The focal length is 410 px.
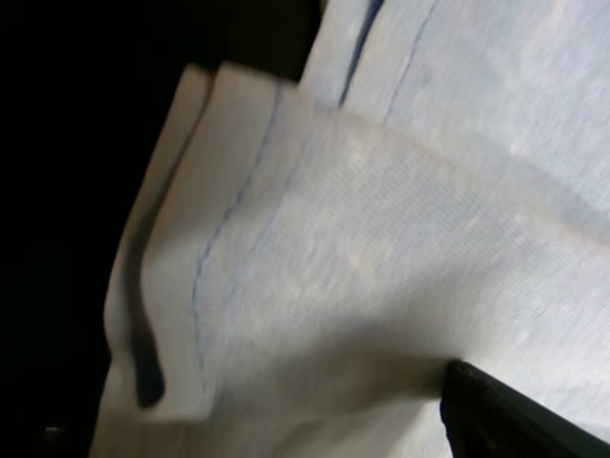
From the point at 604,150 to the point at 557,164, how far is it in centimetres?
1.7

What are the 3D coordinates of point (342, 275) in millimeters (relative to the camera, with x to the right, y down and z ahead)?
(8, 10, 88)

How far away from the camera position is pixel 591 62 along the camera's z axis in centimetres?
11.2

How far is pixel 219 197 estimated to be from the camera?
0.08 metres

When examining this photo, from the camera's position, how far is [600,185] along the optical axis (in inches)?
4.71

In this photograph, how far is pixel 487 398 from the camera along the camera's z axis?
0.264 feet

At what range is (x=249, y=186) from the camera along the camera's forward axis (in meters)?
0.08

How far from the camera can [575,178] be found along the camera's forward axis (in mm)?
116

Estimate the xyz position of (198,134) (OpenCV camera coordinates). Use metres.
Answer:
(-0.020, -0.018, 0.076)

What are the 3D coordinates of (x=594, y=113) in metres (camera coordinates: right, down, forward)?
(0.077, -0.031, 0.116)

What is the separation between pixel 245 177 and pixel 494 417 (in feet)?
0.21

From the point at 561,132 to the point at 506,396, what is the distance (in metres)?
0.07

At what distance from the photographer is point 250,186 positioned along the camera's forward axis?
78mm

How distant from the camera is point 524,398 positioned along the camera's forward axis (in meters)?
0.08

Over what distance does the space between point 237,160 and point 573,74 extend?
0.09m

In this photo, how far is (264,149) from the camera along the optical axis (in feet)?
0.26
